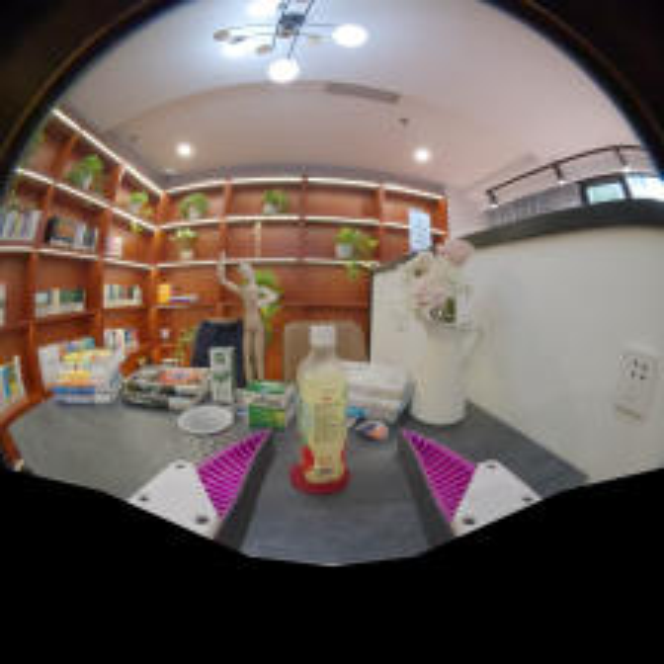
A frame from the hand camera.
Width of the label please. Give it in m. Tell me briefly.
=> Somewhere near 0.056 metres.
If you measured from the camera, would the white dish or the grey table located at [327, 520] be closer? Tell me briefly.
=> The grey table is closest.
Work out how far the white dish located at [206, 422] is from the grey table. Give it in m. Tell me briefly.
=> The distance is about 0.218 metres.
